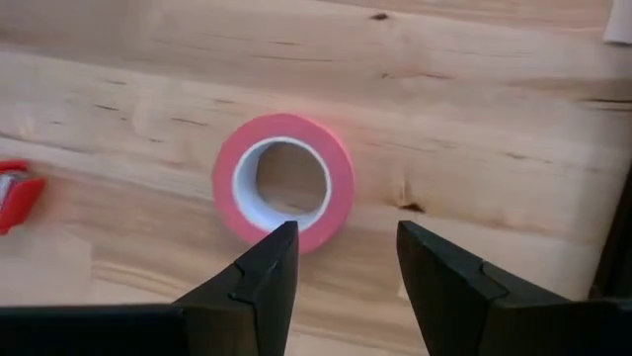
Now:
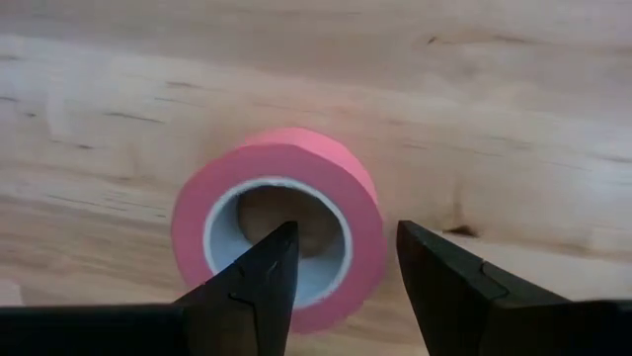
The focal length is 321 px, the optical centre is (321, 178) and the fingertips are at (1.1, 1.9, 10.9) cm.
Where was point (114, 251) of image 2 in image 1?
[163, 217]
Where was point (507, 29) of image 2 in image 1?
[432, 69]
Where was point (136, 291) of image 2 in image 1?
[176, 249]
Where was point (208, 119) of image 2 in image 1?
[239, 123]
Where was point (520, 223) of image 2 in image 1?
[455, 203]
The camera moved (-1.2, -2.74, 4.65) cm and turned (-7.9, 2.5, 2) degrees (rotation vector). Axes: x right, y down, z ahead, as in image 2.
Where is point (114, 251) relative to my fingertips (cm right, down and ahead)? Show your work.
Same point in image 1: (163, 217)
Lens distortion: small
With the camera's turn undone = (163, 217) rotated by (7.9, -2.5, -2) degrees = (147, 179)
Shift in y = 179 - 251 = -72 px
Pixels from centre = 179 - 178 = 1 px
Depth = (focal length * move down - pixels from centre * move ahead) / shift = (321 * (-2.74) - 1 * 4.65) / (-72) = (-879.54 - 4.65) / (-72) = -884.19 / (-72) = 12.3 cm
Right of the camera ~ -8.1 cm
Down from the camera ~ 2.8 cm
From the fingertips = (right, down, depth) - fingertips = (-8.1, 2.8, 12.3) - (1.1, 1.9, 10.9) = (-9.2, 0.9, 1.4) cm
Would the fingertips close on that exact spot? no
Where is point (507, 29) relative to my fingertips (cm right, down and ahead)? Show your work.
Same point in image 1: (432, 69)
Lens distortion: small
With the camera's turn undone = (432, 69) rotated by (7.9, -2.5, -2) degrees = (418, 15)
Shift in x = 418 - 507 = -89 px
Pixels from centre = 418 - 321 = 97 px
Depth = (focal length * move right - pixels from centre * move ahead) / shift = (321 * (-1.2) - 97 * 4.65) / (-89) = (-385.2 - 451.05) / (-89) = -836.25 / (-89) = 9.4 cm
Right of the camera = (x - centre x) * depth / focal length = (507 - 321) * 9.4 / 321 = 5.4 cm
Down from the camera = (y - centre y) * depth / focal length = (29 - 178) * 9.4 / 321 = -4.4 cm
From the fingertips = (right, down, depth) - fingertips = (5.4, -4.4, 9.4) - (1.1, 1.9, 10.9) = (4.3, -6.3, -1.5) cm
Would the fingertips close on that exact spot? no
